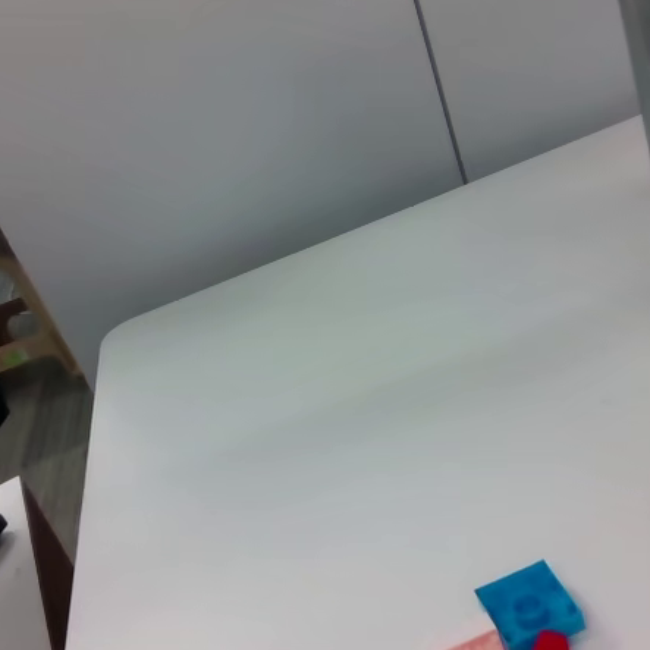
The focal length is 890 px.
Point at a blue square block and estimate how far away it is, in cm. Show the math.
Position in the image: (526, 603)
Edge pixels: (494, 625), (567, 593)
Apparent size = √((567 - 494)² + (625 - 593)²) = 80 px
Physical size ≈ 3.1 cm
Depth = focal length · physical size / apparent size = 890 · 3.1 / 80 = 34.5 cm
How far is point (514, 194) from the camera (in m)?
0.698
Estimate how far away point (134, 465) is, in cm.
56.6
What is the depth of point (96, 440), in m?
0.610
